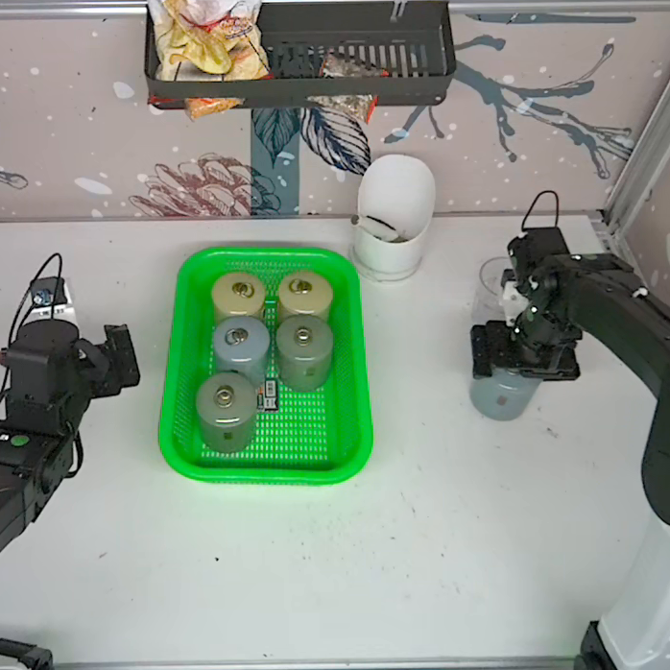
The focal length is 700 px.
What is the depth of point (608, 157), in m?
1.21
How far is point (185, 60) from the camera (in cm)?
87.3
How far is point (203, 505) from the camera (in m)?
0.91
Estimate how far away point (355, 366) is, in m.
0.92
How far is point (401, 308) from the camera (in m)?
1.11
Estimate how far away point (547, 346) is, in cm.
82.1
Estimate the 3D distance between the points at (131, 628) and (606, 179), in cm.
105.3
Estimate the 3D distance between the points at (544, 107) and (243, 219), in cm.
53.9
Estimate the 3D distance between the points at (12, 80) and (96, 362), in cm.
60.4
